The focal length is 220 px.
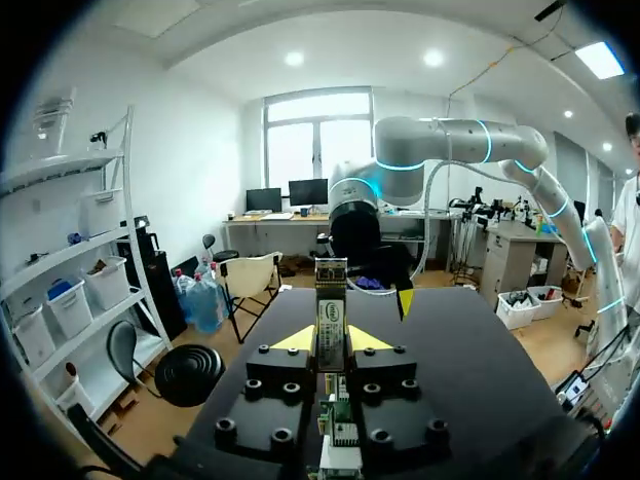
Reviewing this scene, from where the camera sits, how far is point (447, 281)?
2.30m

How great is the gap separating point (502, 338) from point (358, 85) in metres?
3.26

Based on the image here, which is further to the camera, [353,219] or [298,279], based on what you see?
[298,279]

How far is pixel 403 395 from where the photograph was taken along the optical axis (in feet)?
0.20

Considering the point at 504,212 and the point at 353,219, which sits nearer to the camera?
the point at 353,219

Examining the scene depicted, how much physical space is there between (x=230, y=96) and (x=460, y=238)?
376.9 centimetres

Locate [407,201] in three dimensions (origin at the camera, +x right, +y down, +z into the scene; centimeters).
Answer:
(17.3, -7.7, 40.2)

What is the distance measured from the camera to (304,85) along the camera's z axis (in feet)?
8.23

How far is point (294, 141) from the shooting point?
9.950 ft

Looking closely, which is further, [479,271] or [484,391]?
[479,271]

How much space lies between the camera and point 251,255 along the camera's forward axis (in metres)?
3.26

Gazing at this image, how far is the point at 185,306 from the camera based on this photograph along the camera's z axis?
154.9 cm

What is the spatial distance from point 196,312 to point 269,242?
72.11 inches

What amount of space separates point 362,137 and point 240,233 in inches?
88.10

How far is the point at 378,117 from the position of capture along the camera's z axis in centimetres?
262.2

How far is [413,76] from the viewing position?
1992 mm

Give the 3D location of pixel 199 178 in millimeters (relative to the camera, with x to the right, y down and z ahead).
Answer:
(-1447, -744, 2236)

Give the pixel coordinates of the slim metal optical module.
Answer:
[331, 303]
